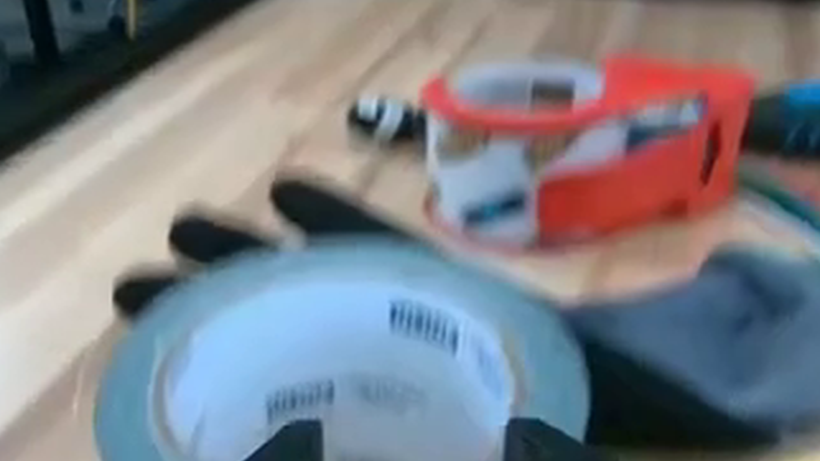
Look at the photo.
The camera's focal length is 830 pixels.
Input: In top-left-origin pixel coordinates, is the y of the spool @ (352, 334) minus the y of the red tape dispenser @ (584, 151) positive or negative?
(A) positive (B) negative
Output: (A) positive
Input: If this image were projected onto a see-through screen, is the red tape dispenser on the right or left for viewers on the projector's side?
(A) right (B) left
Output: (A) right
Input: Which of the red tape dispenser or the spool would come nearer the other if slid rightward in the camera's view?
(A) the red tape dispenser (B) the spool
Output: (B) the spool
Input: Suppose a cable pulls the spool and the red tape dispenser toward the lens at the same speed. Does the spool arrive first?
(A) yes (B) no
Output: (A) yes
